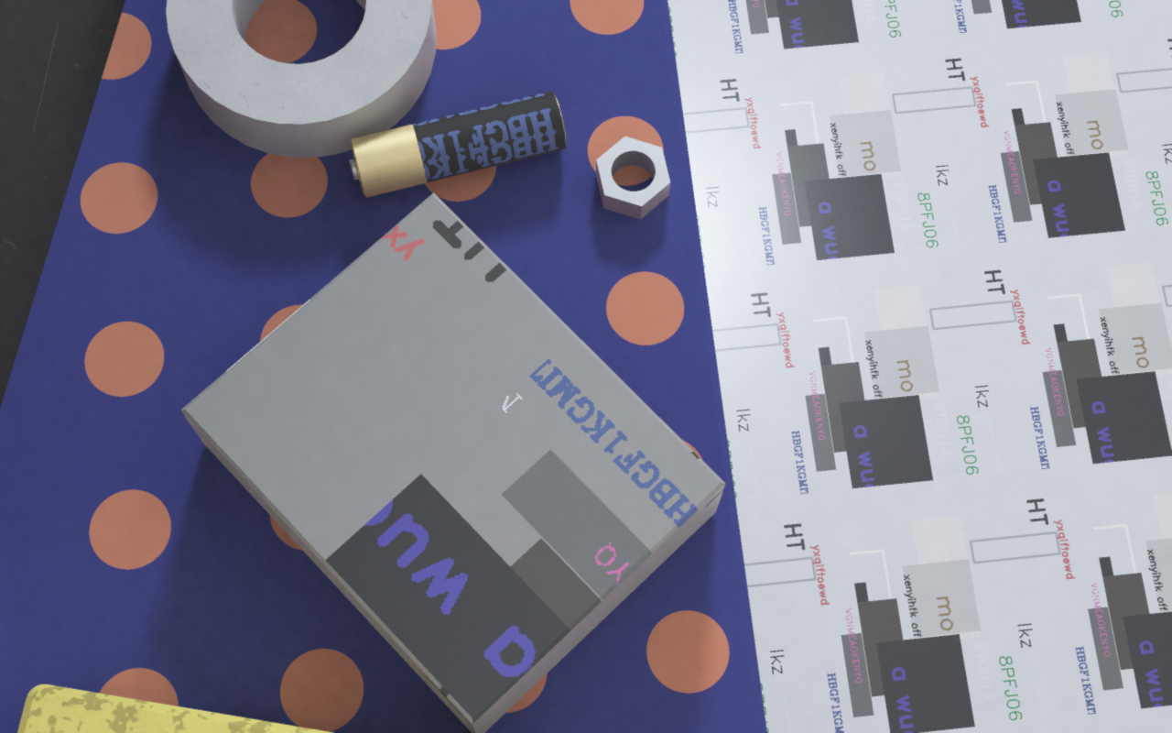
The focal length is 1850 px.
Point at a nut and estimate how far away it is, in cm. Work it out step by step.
Location: (634, 157)
Edge pixels: (622, 137), (642, 217)
Size in pixels = sqrt((642 - 622)^2 + (217 - 137)^2) = 82 px
True size: about 2.0 cm
Depth = focal length * true size / size in pixels = 1850 * 2.0 / 82 = 45.1 cm
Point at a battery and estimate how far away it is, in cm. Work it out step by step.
Location: (458, 144)
Edge pixels: (351, 169), (562, 119)
Size in pixels = sqrt((562 - 351)^2 + (169 - 119)^2) = 217 px
True size: about 5.1 cm
Depth = focal length * true size / size in pixels = 1850 * 5.1 / 217 = 43.5 cm
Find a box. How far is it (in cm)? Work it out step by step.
Location: (456, 462)
Edge pixels: (307, 302), (606, 616)
Size in pixels = sqrt((606 - 307)^2 + (616 - 302)^2) = 434 px
True size: about 9.5 cm
Depth = focal length * true size / size in pixels = 1850 * 9.5 / 434 = 40.5 cm
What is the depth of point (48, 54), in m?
0.416
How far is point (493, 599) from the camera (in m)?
0.388
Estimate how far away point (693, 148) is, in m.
1.272
